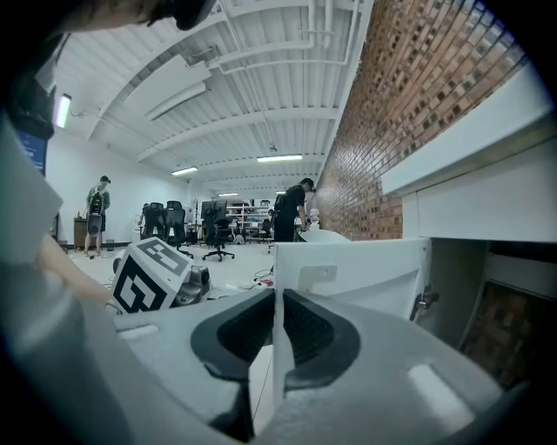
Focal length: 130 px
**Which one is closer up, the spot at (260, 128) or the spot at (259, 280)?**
spot at (259, 280)

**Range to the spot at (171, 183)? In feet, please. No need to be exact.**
13

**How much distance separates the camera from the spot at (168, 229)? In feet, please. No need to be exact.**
7

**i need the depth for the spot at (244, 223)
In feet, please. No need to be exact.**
15

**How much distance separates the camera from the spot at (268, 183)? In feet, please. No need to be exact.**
14

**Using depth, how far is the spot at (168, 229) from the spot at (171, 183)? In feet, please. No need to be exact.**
9

